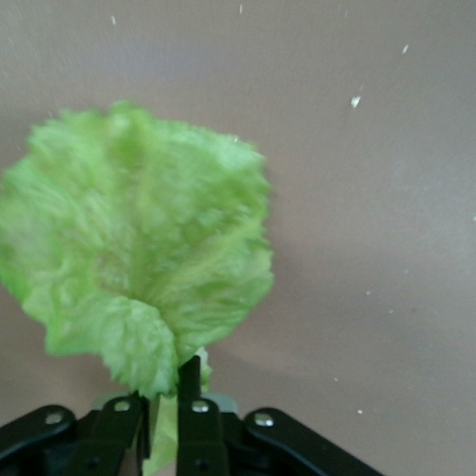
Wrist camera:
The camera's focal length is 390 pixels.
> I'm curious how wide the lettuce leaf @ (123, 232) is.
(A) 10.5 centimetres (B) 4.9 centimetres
(A)
